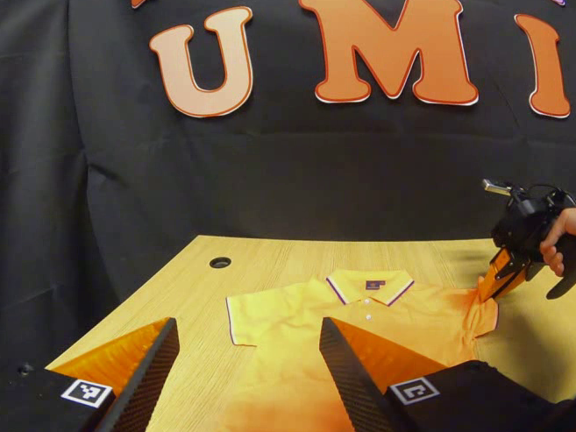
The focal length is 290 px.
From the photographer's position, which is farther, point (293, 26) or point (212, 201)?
point (212, 201)

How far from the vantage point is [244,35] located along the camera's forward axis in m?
0.45

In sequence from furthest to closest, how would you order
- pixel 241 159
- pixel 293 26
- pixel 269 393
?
pixel 241 159
pixel 293 26
pixel 269 393

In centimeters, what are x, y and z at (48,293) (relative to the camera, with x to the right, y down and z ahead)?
(-63.9, 25.7, 53.1)

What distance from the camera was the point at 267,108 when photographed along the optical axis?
53.2 cm

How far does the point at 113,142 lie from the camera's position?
0.61 meters

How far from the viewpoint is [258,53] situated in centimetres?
46.9

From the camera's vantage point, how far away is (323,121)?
0.53 metres

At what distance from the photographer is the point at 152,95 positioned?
54.2 centimetres

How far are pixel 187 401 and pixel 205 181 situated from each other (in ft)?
1.72

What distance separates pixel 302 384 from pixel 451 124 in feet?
1.94

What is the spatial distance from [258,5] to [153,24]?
0.25 metres

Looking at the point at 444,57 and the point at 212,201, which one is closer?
the point at 444,57

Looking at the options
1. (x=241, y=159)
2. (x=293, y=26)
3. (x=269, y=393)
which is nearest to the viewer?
(x=269, y=393)

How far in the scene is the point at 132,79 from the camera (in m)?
0.52

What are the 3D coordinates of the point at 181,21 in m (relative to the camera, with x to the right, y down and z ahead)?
(-0.211, -0.483, 0.438)

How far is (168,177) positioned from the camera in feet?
2.10

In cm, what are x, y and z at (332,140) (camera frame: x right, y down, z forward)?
(9.6, -17.4, 55.4)

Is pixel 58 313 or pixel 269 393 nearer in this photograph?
pixel 269 393

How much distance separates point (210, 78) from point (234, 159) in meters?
0.21

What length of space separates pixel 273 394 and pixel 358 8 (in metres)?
0.71

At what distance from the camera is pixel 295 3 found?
1.294ft

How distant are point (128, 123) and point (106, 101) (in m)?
0.10
